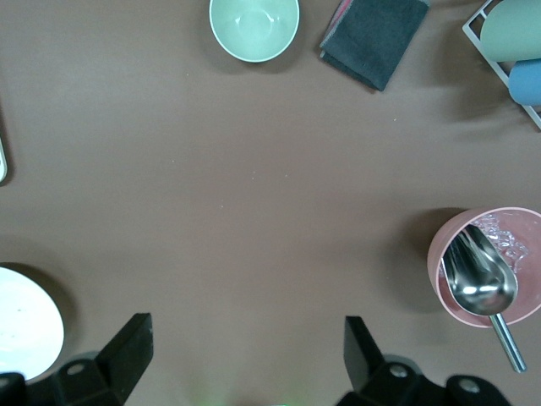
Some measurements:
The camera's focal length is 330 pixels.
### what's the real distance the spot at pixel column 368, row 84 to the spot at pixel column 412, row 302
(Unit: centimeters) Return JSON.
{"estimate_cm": 39}

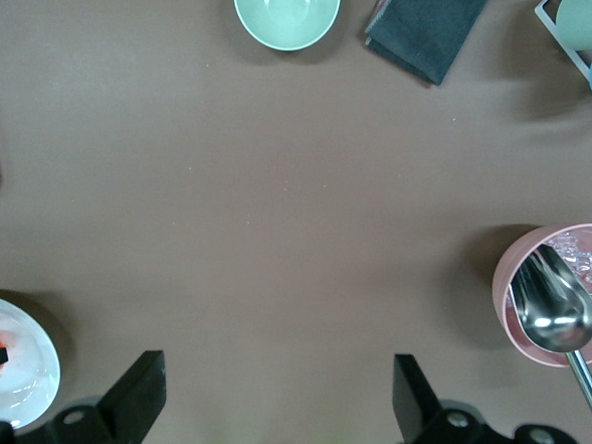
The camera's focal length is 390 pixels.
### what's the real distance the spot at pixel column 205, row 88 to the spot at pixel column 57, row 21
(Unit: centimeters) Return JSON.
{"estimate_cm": 19}

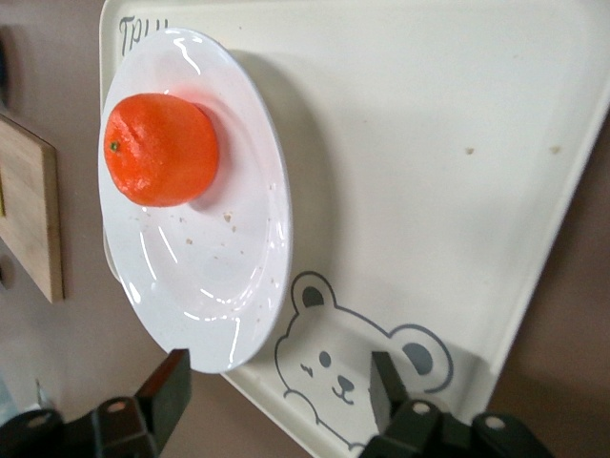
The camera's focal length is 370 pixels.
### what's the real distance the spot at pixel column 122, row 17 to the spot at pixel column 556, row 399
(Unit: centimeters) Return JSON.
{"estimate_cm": 40}

